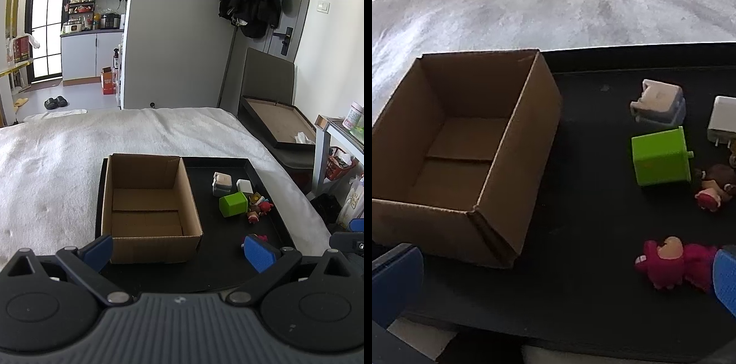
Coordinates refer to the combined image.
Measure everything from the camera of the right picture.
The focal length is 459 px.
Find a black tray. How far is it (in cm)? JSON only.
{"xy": [603, 285], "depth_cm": 33.9}
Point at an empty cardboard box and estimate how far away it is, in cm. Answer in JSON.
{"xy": [455, 150], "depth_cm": 47.0}
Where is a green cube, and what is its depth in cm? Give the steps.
Location: (660, 156)
Endpoints: (632, 160), (691, 154)
Size in pixels = sqrt((691 - 632)^2 + (160 - 154)^2) = 59 px
True size ≈ 4.8 cm
Depth = focal length * true size / size in pixels = 459 * 4.8 / 59 = 37.3 cm
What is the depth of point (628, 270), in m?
0.343
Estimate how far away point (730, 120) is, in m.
0.400
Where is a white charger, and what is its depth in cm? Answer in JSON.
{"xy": [727, 116], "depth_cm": 40.4}
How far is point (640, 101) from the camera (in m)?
0.414
